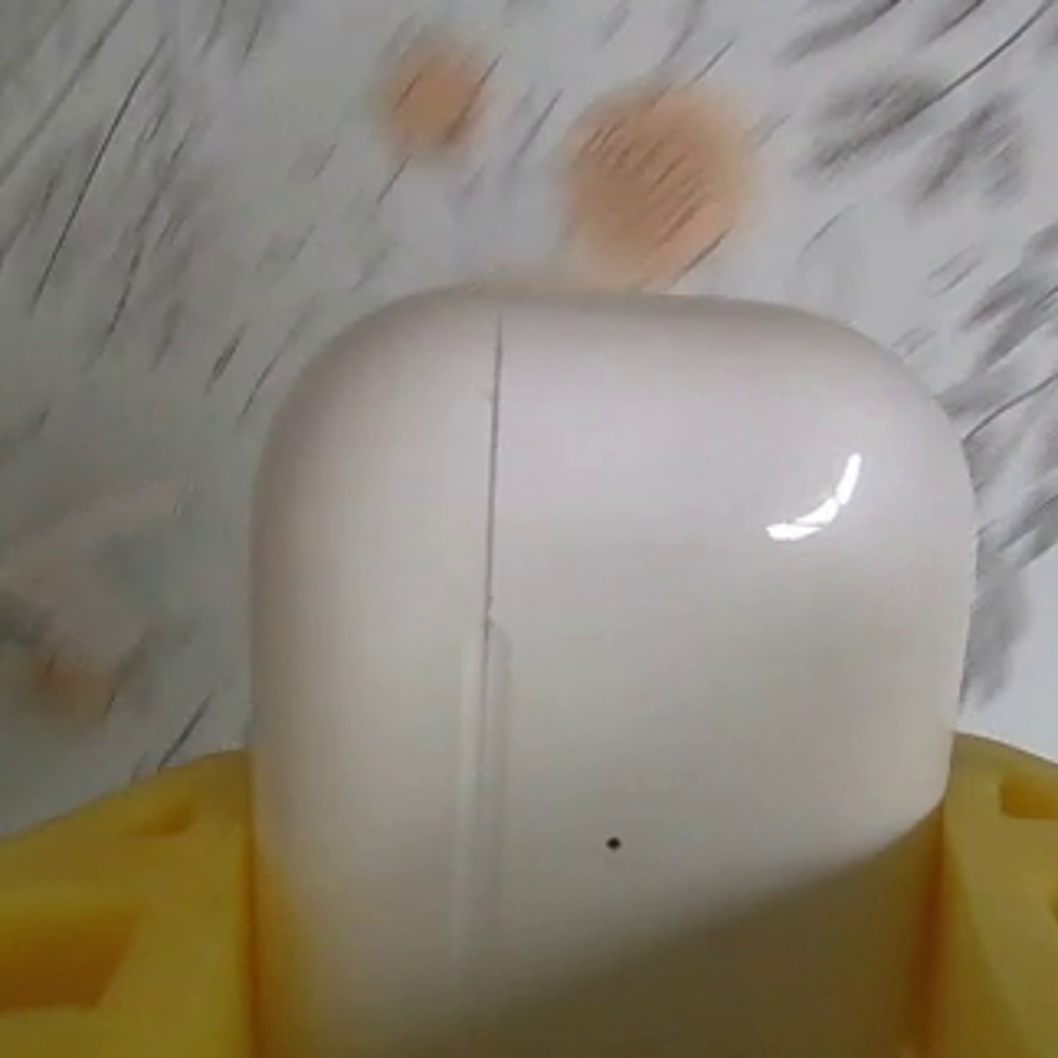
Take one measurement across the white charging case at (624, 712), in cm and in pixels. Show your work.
Actual span ≈ 4.1 cm
Opposite edges: (257, 712), (954, 712)
Span in the image = 954 − 257 = 697 px
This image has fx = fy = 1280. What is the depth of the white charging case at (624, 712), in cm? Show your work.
Distance from the camera = focal length × actual span / span in the image = 1280 × 4.1 / 697 = 7.5 cm
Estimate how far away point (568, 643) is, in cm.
7.0
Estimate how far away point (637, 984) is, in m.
0.074
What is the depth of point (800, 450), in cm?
7.2
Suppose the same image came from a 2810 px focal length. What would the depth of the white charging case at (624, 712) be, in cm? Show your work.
Distance from the camera = focal length × actual span / span in the image = 2810 × 4.1 / 697 = 16.5 cm
